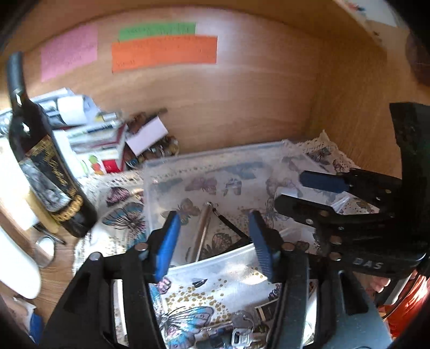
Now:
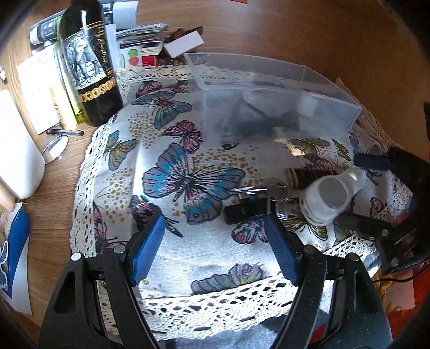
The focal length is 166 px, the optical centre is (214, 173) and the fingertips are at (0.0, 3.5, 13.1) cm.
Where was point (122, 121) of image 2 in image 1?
[98, 244]
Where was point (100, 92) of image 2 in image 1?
[69, 214]
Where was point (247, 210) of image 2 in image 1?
[215, 343]
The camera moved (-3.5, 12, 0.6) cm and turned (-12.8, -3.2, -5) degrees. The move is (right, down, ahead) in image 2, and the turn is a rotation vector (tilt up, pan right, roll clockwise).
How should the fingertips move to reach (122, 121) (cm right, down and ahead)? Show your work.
In image 1: (98, 244)
Lens distortion: too large to triangulate
Depth ~ 19.9 cm
Right of the camera ~ -13.0 cm
Down from the camera ~ -7.3 cm
Offset = (right, down, depth) - fingertips = (-13.0, -7.3, 19.9) - (0.0, 3.5, 13.1) = (-13.0, -10.8, 6.8) cm
Between the fingers? no
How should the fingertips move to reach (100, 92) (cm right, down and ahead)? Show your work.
In image 1: (69, 214)
Lens distortion: too large to triangulate
Depth ~ 17.4 cm
Right of the camera ~ -16.5 cm
Down from the camera ~ -11.7 cm
Offset = (right, down, depth) - fingertips = (-16.5, -11.7, 17.4) - (0.0, 3.5, 13.1) = (-16.5, -15.2, 4.3) cm
Between the fingers? no
